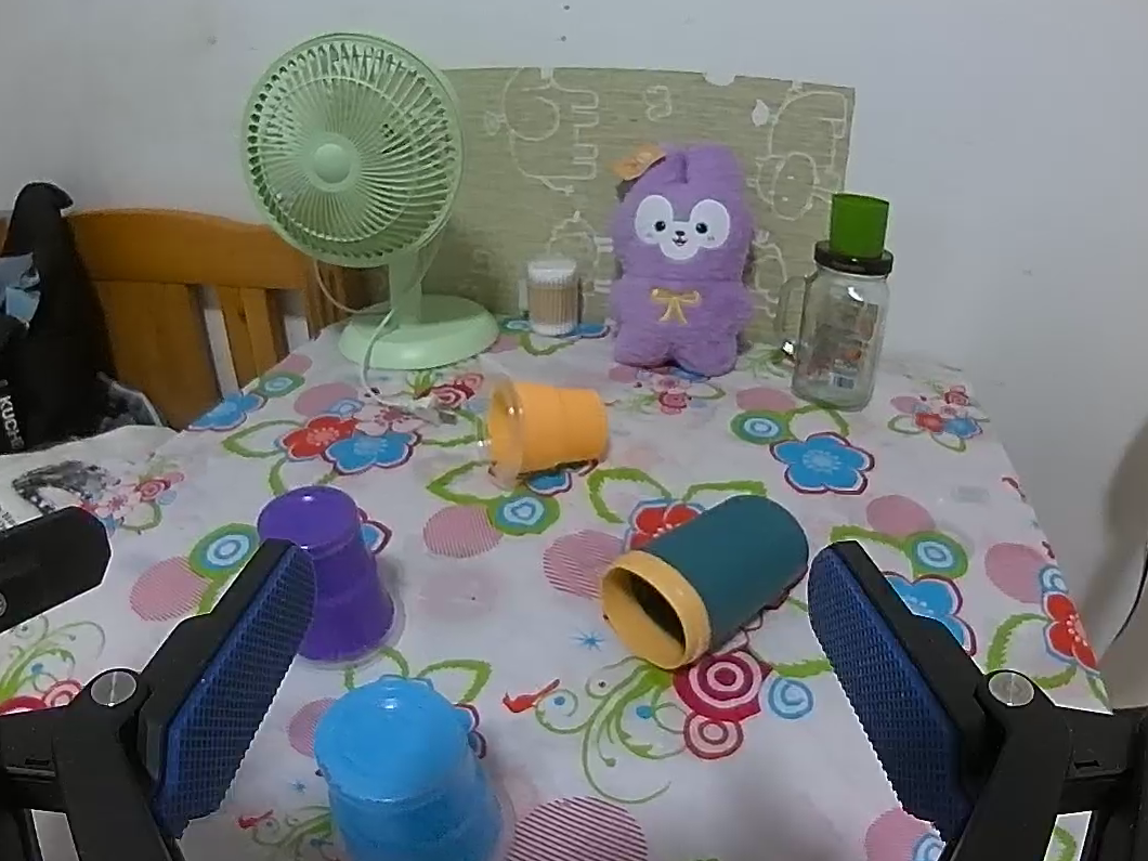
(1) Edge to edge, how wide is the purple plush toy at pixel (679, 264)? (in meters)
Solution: 0.137 m wide.
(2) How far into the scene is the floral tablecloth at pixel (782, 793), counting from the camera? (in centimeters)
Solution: 24.4 cm from the camera.
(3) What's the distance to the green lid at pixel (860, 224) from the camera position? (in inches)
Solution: Looks like 20.3 in.
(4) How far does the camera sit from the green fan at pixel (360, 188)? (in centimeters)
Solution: I'd say 54.6 cm.
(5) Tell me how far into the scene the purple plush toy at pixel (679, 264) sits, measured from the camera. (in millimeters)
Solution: Maybe 615 mm.
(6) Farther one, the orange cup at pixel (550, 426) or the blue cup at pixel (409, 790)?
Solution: Probably the orange cup.
